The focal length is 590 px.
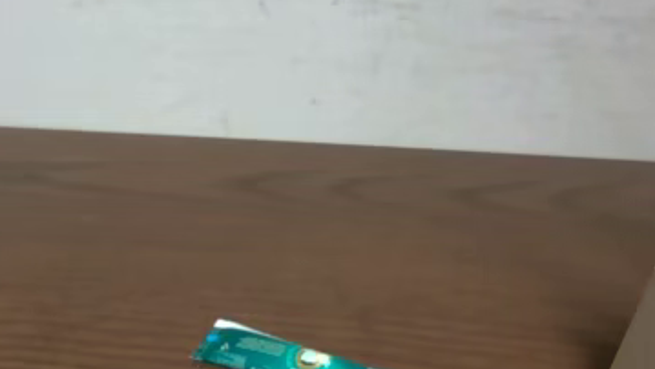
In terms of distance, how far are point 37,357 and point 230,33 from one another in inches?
13.80

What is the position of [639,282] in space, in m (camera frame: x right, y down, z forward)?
(0.235, 0.074, 0.443)

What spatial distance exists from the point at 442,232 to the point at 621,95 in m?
0.278

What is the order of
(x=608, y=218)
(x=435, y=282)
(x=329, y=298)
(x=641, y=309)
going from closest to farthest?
(x=641, y=309)
(x=329, y=298)
(x=435, y=282)
(x=608, y=218)

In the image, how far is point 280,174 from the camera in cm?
55.2

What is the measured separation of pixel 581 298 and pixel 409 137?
0.263 meters

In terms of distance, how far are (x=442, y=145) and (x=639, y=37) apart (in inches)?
8.36

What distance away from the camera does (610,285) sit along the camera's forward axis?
434mm

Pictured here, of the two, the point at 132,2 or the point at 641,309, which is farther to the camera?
the point at 132,2

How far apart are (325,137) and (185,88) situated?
149 millimetres

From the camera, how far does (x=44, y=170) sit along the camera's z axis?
523 millimetres

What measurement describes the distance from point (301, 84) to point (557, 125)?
0.270 metres

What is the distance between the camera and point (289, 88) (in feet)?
1.958

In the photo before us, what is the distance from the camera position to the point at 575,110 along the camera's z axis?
24.45 inches

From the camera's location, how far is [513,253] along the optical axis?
18.30 inches

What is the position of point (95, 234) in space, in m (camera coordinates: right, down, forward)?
(-0.173, 0.038, 0.438)

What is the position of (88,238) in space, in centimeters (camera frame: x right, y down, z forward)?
(-17.6, 4.0, 43.2)

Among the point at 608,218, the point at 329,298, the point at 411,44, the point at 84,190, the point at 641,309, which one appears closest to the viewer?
the point at 641,309

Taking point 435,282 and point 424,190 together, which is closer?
point 435,282

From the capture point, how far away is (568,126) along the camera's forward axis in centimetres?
62.9

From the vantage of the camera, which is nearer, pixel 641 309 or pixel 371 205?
pixel 641 309

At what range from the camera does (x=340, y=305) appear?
38.8 centimetres

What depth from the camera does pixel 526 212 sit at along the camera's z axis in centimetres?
52.6
